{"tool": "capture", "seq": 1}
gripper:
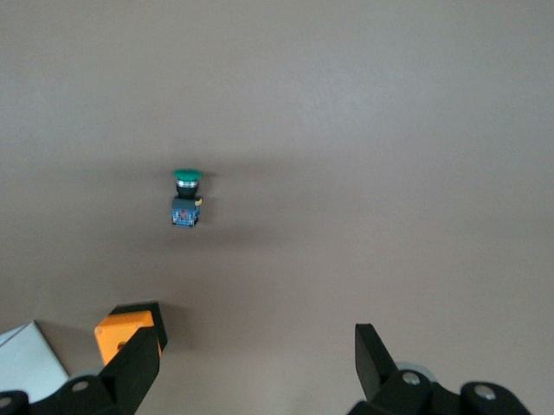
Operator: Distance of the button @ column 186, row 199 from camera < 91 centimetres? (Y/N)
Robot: Y
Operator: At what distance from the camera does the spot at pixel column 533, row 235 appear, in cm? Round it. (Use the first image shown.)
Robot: 49 centimetres
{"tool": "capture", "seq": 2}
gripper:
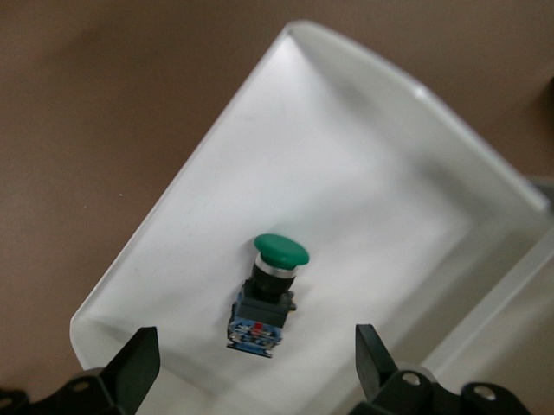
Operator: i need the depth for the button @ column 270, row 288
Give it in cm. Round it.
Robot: 25 centimetres
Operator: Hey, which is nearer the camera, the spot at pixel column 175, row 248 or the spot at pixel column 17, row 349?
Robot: the spot at pixel column 175, row 248
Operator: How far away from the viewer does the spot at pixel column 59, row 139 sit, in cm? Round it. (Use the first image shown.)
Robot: 48 centimetres
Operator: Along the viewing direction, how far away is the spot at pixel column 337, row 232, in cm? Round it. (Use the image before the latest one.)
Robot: 50 centimetres
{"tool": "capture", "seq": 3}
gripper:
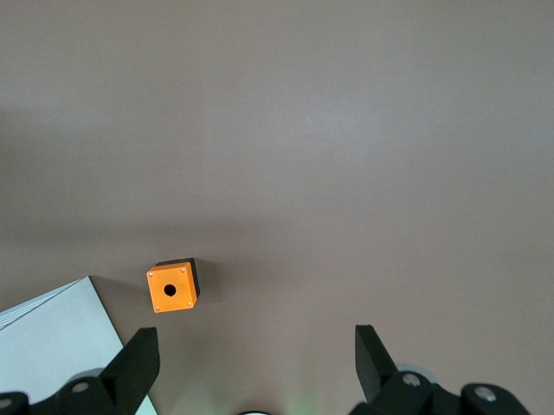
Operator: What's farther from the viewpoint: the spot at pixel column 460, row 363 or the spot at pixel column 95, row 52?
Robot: the spot at pixel column 460, row 363
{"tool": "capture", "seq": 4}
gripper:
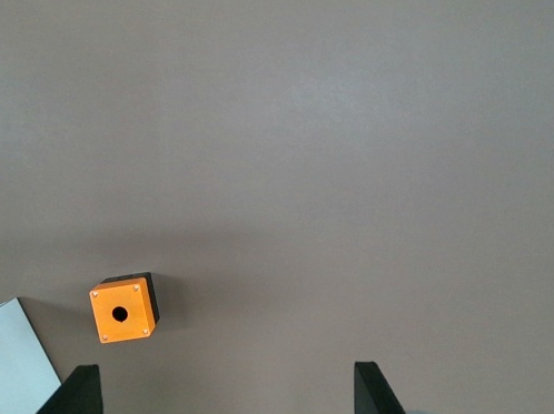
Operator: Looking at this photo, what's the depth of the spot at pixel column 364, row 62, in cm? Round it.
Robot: 61 centimetres
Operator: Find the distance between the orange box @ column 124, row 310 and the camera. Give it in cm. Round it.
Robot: 59 centimetres
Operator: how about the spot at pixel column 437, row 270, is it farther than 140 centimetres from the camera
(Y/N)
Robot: N
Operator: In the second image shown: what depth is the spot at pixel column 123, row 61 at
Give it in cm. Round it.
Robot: 28 centimetres
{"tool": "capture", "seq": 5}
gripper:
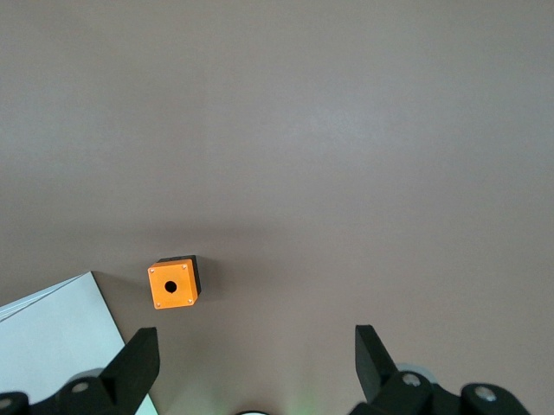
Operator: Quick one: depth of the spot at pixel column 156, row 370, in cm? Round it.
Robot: 15 centimetres
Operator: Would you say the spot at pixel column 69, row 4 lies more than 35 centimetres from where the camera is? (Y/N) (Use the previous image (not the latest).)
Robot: Y
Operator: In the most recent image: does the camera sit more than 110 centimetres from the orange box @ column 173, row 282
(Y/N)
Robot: N
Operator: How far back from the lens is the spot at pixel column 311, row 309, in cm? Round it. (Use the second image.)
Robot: 28 centimetres
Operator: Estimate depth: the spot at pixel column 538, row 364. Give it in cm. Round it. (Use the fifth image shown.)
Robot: 67 centimetres
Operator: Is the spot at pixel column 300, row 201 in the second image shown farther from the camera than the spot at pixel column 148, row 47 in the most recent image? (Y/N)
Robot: N
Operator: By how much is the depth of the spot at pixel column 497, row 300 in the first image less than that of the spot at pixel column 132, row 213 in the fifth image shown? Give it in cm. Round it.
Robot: 12 centimetres
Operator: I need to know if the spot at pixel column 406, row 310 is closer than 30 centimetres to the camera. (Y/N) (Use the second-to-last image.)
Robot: N
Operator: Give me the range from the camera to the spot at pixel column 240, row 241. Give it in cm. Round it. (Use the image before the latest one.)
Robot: 64 centimetres
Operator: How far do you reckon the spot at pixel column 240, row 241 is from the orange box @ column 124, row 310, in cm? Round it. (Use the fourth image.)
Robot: 19 centimetres
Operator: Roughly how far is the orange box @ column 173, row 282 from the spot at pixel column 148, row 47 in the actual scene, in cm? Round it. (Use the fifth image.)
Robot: 43 centimetres
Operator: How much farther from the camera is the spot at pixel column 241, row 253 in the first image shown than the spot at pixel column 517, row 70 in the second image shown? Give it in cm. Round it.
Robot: 21 centimetres
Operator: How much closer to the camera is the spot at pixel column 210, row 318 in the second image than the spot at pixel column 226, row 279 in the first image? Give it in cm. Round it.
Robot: 25 centimetres
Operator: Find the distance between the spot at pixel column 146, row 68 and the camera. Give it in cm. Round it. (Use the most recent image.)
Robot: 61 centimetres
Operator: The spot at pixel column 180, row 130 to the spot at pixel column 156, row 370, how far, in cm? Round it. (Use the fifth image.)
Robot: 53 centimetres
